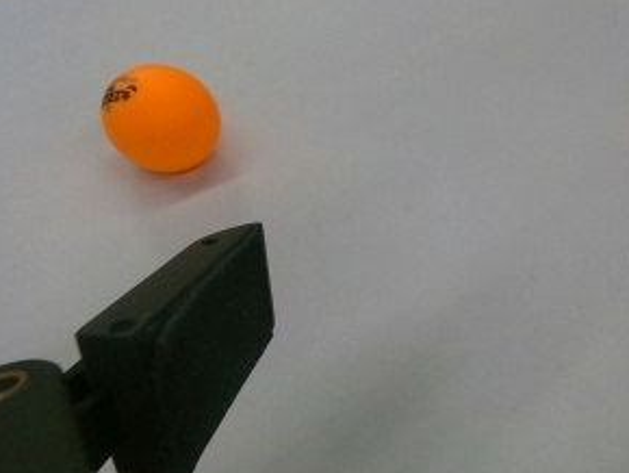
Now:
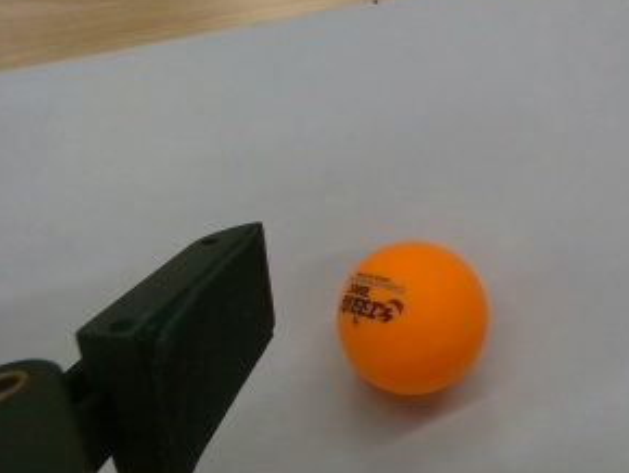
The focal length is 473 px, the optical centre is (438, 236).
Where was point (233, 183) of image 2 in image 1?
[22, 79]
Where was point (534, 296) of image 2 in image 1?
[279, 122]
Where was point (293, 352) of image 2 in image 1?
[86, 172]
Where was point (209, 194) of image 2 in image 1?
[0, 87]
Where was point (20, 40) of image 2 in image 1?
out of view
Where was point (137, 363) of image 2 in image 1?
on the gripper
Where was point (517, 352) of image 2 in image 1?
[264, 153]
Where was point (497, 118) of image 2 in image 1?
[253, 23]
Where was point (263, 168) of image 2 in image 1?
[50, 68]
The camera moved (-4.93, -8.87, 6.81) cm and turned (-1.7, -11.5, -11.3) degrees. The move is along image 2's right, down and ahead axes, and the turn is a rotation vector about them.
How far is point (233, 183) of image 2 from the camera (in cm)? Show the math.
Same point in image 1: (22, 79)
Lens distortion: small
Without the rotation = (22, 79) rotated by (1.7, 11.5, 11.3) degrees = (196, 24)
Parallax in y = 24 - 183 = -159 px
Pixels from centre = 24 - 236 = -212 px
Depth = (focal length * move down - pixels from centre * move ahead) / parallax = (473 * (-8.87) - (-212) * 6.81) / (-159) = (-4195.51 - (-1443.72)) / (-159) = -2751.79 / (-159) = 17.3 cm
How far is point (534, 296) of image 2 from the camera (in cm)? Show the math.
Same point in image 1: (279, 122)
Lens distortion: small
Without the rotation = (279, 122) rotated by (1.7, 11.5, 11.3) degrees = (403, 93)
Parallax in y = 93 - 296 = -203 px
Pixels from centre = 93 - 236 = -143 px
Depth = (focal length * move down - pixels from centre * move ahead) / parallax = (473 * (-8.87) - (-143) * 6.81) / (-203) = (-4195.51 - (-973.83)) / (-203) = -3221.68 / (-203) = 15.9 cm
